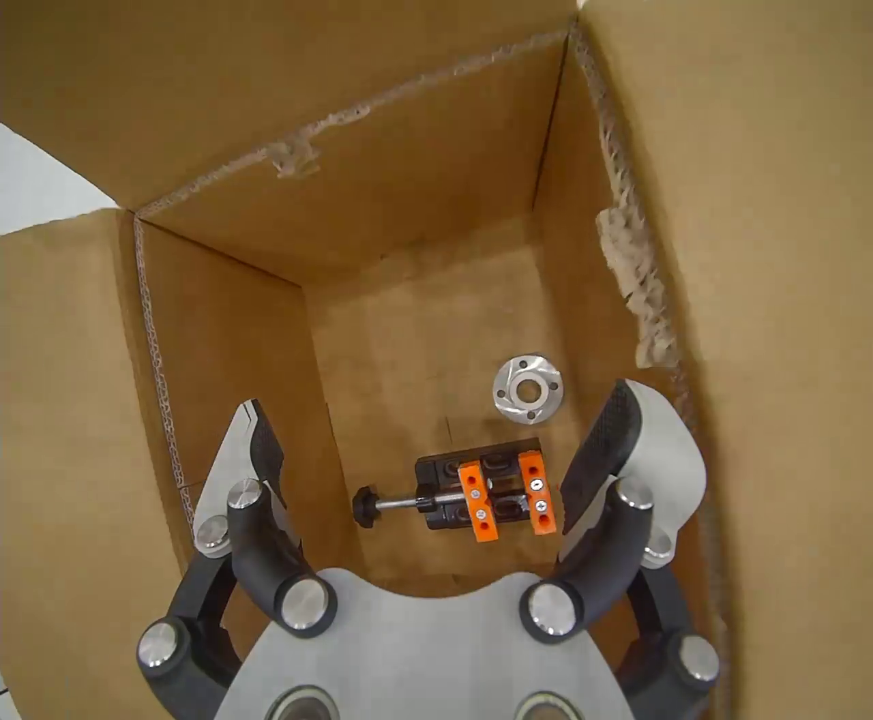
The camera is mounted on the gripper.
Q1. Check whether the width of the shiny round metal flange at (528, 386) is under 10cm. Yes or no?
A1. yes

Q2. In this picture, how far from the camera is the shiny round metal flange at (528, 386)? Tell me briefly.
A2. It's roughly 27.2cm from the lens.

